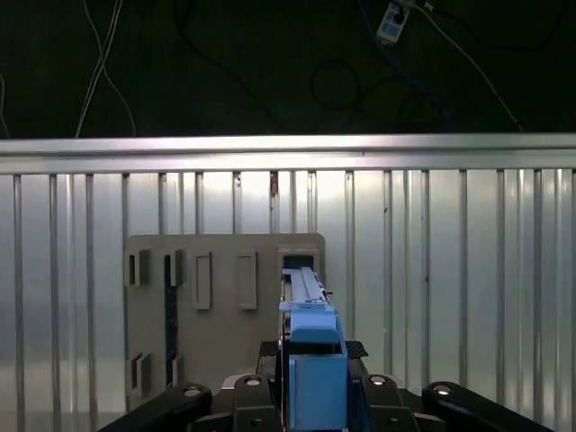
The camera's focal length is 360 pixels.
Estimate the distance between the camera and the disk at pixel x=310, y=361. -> Estimated at 12.4 cm.
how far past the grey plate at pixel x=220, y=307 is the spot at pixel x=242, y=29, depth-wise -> About 85.3 cm.
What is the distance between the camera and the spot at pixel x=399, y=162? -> Depth: 37.7 cm.
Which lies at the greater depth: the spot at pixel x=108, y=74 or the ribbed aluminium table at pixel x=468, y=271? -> Looks like the spot at pixel x=108, y=74.
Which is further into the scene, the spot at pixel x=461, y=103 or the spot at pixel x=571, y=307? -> It would be the spot at pixel x=461, y=103.
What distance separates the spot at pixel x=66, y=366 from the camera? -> About 38.4 cm from the camera.
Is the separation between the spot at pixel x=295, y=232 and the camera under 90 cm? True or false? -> True.
